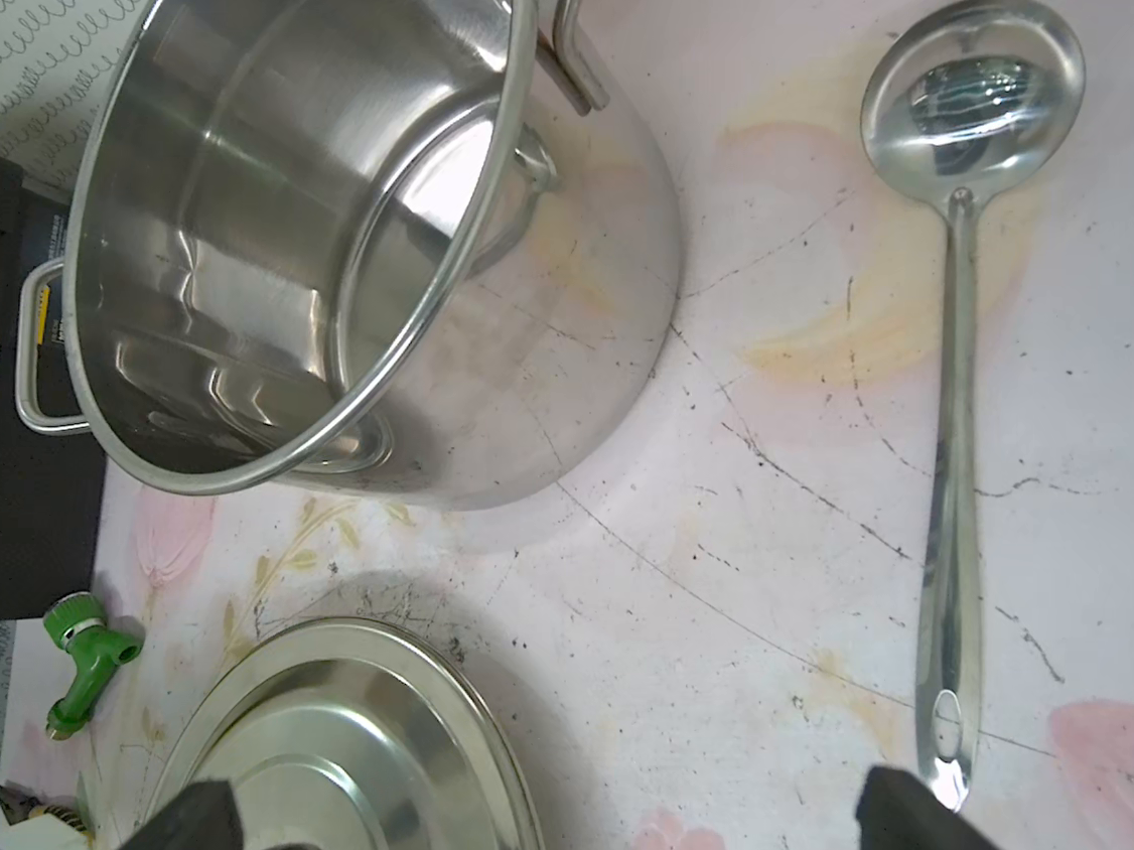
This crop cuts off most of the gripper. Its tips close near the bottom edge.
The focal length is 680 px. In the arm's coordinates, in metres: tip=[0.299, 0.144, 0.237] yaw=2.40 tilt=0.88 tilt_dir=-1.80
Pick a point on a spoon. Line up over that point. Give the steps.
Spoon: at (976, 89)
Spot straight below the gripper: (820, 694)
Offset right in the picture ≈ 0.083 m
Offset up in the picture ≈ 0.206 m
Picture right, in the arm's axes = (cos(yaw), sin(yaw)) = (cos(2.40), sin(2.40)) = (-0.737, 0.675)
Picture up, in the arm's axes = (-sin(yaw), cos(yaw)) = (-0.675, -0.737)
Move = offset right * picture right + offset up * picture up = 0.083 * (-0.737, 0.675) + 0.206 * (-0.675, -0.737) = (-0.200, -0.096) m
Target = tip + move = (0.299, 0.144) + (-0.200, -0.096) = (0.099, 0.048) m
Length of the move = sqrt((-0.200)^2 + (-0.096)^2) = 0.222 m
Already lined up (within 0.02 m)? 0.222 >= 0.02, so no
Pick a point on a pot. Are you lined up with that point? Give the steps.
Pot: at (372, 265)
Spot straight below the gripper: (820, 694)
Offset right in the picture ≈ -0.261 m
Offset up in the picture ≈ 0.244 m
Picture right, in the arm's axes = (cos(yaw), sin(yaw)) = (cos(2.40), sin(2.40)) = (-0.737, 0.675)
Picture up, in the arm's axes = (-sin(yaw), cos(yaw)) = (-0.675, -0.737)
Move = offset right * picture right + offset up * picture up = -0.261 * (-0.737, 0.675) + 0.244 * (-0.675, -0.737) = (0.028, -0.356) m
Target = tip + move = (0.299, 0.144) + (0.028, -0.356) = (0.327, -0.212) m
Length of the move = sqrt(0.028^2 + (-0.356)^2) = 0.357 m
Lined up (within 0.02 m)? 0.357 >= 0.02, so no
